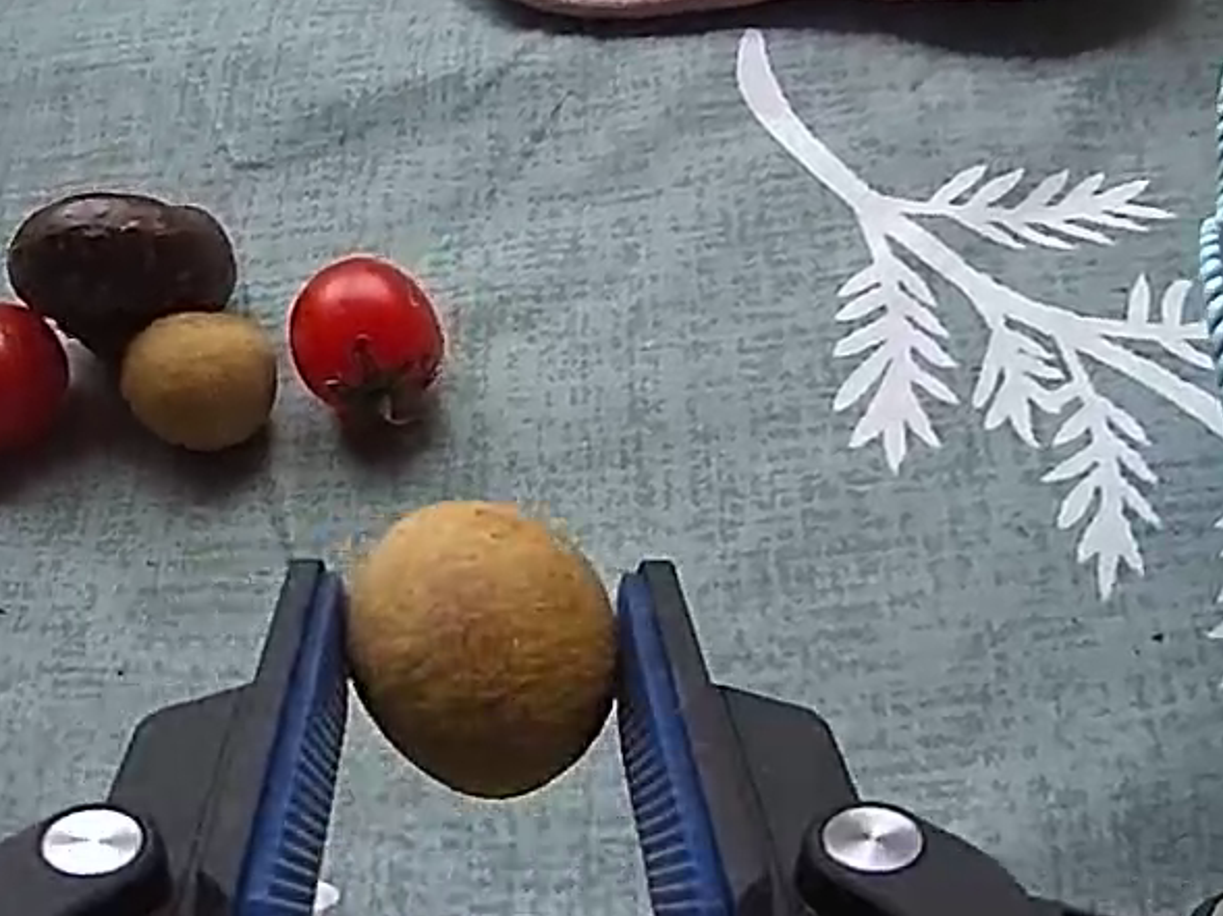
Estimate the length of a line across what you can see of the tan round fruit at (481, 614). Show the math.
Physical size ≈ 2.8 cm
Opposite edges: (481, 503), (481, 796)
Size in the image = 796 - 503 = 293 px
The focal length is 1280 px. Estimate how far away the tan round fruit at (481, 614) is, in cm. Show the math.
Distance from the camera = focal length · physical size / size in the image = 1280 · 2.8 / 293 = 12.2 cm
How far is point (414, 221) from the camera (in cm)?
25.4
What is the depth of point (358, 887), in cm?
16.7
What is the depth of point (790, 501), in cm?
19.5
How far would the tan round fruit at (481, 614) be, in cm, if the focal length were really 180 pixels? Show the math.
Distance from the camera = focal length · physical size / size in the image = 180 · 2.8 / 293 = 1.7 cm
